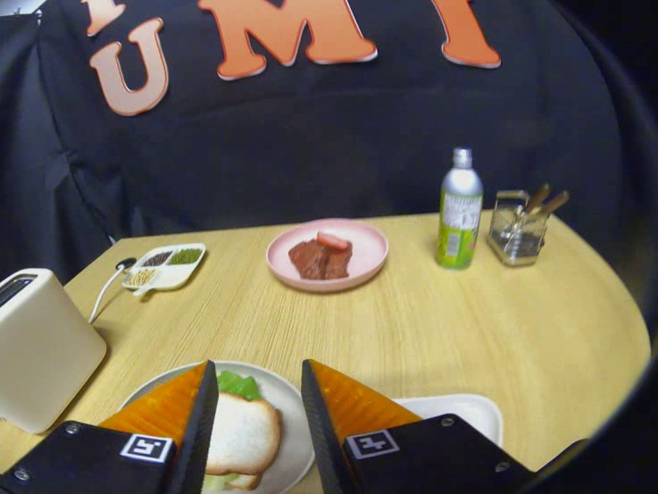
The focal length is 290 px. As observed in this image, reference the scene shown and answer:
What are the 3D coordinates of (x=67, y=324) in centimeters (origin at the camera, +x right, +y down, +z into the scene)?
(-29.7, 10.9, 22.9)

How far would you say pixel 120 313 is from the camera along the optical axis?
392mm

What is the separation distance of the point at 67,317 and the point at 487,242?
25.28 inches

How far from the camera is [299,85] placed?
0.540 metres

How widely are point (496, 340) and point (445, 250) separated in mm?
172

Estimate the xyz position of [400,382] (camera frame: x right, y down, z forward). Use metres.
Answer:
(0.081, 0.156, 0.266)

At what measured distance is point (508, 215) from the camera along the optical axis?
1.305 feet

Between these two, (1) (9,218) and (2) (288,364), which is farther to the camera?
(1) (9,218)

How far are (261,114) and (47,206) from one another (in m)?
0.809

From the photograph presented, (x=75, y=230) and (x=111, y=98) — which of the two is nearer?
(x=111, y=98)

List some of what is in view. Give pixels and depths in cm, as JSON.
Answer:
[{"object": "white tray", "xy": [464, 409], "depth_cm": 21.1}, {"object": "white plate", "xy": [295, 414], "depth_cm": 22.3}, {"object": "toaster", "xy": [22, 347], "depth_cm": 15.4}, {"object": "bread", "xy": [241, 436], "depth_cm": 18.3}]

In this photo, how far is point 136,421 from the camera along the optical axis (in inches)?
2.70

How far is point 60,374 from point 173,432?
0.983ft

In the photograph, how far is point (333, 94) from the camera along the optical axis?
54.5 centimetres

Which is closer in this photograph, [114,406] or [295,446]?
[295,446]

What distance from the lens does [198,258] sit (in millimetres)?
516

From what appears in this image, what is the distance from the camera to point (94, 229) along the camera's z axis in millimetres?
786

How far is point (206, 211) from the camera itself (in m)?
0.765
